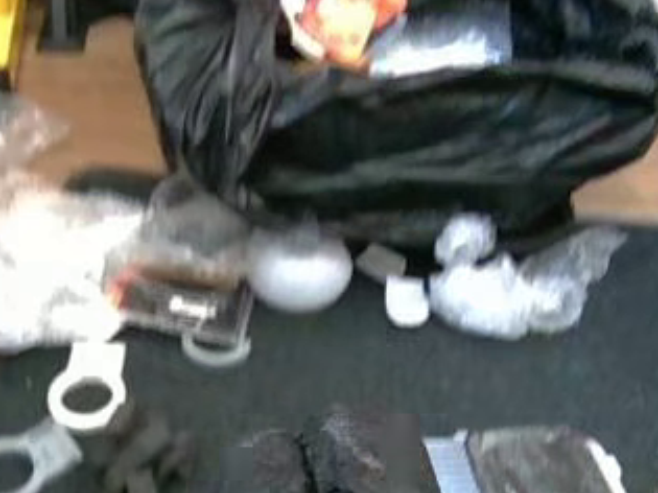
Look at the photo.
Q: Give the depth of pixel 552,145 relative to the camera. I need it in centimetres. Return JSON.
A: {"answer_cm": 78.0}
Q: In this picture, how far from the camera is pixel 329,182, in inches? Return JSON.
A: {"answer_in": 29.3}
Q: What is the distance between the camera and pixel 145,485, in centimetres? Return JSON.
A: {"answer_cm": 56.3}
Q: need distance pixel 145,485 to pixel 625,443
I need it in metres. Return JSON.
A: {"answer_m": 0.397}
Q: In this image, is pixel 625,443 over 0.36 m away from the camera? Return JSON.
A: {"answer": true}
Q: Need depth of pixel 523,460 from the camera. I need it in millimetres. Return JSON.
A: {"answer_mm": 593}
